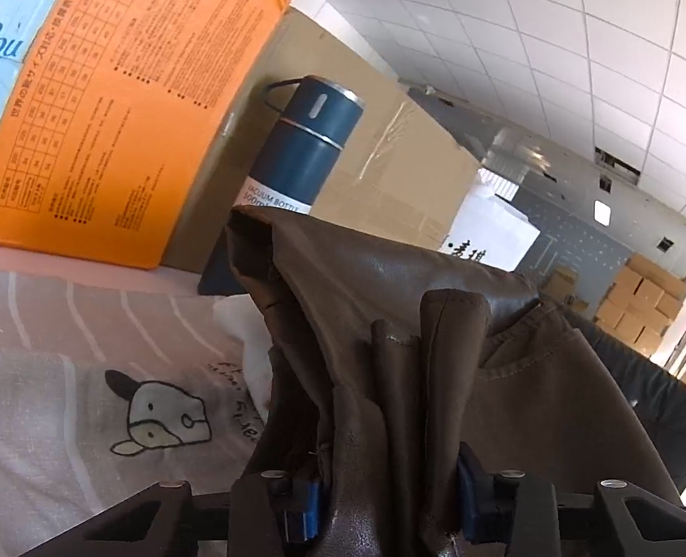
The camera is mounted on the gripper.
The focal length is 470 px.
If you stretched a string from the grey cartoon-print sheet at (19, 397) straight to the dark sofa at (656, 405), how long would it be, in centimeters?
186 centimeters
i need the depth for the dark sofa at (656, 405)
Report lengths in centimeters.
141 centimeters
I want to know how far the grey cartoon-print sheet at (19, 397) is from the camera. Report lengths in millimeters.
148 millimeters
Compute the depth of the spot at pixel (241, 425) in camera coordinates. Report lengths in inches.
10 inches
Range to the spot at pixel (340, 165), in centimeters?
51 centimeters
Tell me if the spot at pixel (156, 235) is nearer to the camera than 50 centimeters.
Yep
